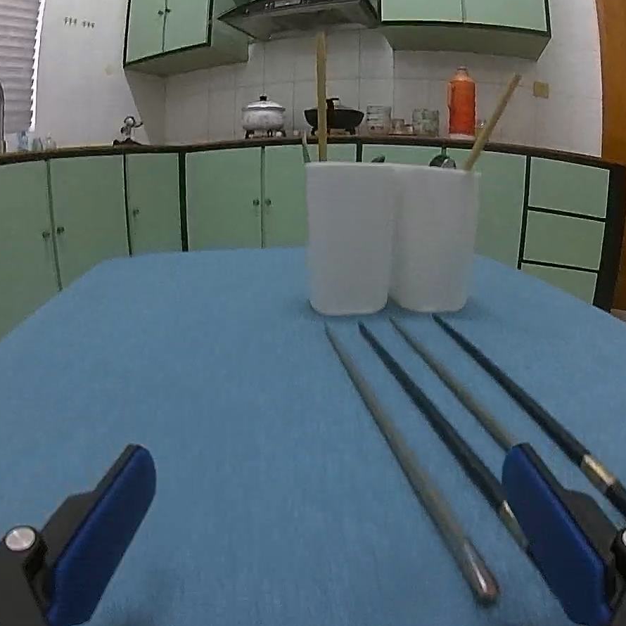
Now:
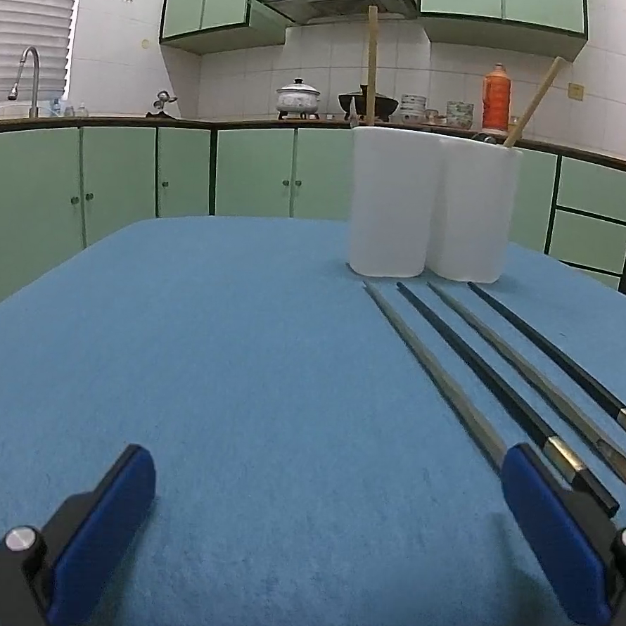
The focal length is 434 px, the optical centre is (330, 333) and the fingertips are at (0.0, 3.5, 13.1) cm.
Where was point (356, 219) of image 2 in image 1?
[313, 257]
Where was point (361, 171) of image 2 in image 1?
[316, 208]
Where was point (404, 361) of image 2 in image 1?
[358, 417]
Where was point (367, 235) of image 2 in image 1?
[326, 273]
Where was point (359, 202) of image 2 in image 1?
[316, 240]
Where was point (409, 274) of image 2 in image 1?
[372, 309]
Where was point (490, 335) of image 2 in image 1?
[448, 377]
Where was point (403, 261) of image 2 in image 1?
[365, 296]
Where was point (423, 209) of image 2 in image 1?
[382, 241]
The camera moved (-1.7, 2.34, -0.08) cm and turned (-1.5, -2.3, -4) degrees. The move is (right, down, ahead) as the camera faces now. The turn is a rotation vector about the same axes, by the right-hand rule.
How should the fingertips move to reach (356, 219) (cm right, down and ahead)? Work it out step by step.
In image 1: (313, 257)
Lens distortion: too large to triangulate
Estimated depth ≈ 35.3 cm
Right of the camera ≈ 2.1 cm
Down from the camera ≈ -9.6 cm
Offset = (right, down, depth) − fingertips = (2.1, -9.6, 35.3) − (0.0, 3.5, 13.1) = (2.1, -13.1, 22.2) cm
If I closed now, would that point be between the fingertips? no
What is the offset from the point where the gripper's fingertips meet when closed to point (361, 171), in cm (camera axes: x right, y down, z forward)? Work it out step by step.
In image 1: (316, 208)
Lens distortion: too large to triangulate
Estimated depth ≈ 33.5 cm
Right of the camera ≈ 2.5 cm
Down from the camera ≈ -13.2 cm
Offset = (right, down, depth) − fingertips = (2.5, -13.2, 33.5) − (0.0, 3.5, 13.1) = (2.5, -16.7, 20.4) cm
If I closed now, would that point be between the fingertips? no
